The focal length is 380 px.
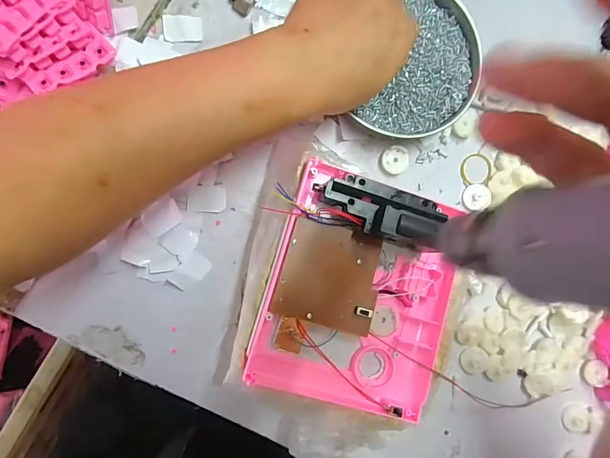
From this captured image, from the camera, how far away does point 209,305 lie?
0.304 m

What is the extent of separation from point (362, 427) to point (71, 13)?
14.01 inches

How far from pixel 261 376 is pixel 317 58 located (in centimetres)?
21.0

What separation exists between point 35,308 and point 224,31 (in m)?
0.256

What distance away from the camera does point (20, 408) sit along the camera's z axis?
51.0 cm

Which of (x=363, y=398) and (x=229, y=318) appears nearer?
(x=363, y=398)

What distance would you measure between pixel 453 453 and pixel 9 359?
75.9 cm

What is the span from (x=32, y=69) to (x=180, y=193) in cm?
12.2

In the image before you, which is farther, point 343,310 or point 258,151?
point 258,151

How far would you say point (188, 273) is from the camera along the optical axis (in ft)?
0.983

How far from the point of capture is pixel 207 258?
304 millimetres

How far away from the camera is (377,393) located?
283mm

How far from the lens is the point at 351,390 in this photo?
0.909 ft

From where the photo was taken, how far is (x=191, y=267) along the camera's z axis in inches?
11.82

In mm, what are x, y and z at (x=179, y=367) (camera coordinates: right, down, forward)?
(-98, 108, 298)

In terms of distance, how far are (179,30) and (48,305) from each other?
0.233 m

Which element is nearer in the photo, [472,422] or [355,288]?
[355,288]

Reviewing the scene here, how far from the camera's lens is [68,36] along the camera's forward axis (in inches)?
10.01

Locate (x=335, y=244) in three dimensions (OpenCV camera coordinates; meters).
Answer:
(0.023, 0.012, 0.283)

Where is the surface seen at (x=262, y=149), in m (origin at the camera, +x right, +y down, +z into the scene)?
(-0.035, -0.065, 0.315)

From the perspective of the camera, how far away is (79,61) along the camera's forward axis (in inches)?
10.41
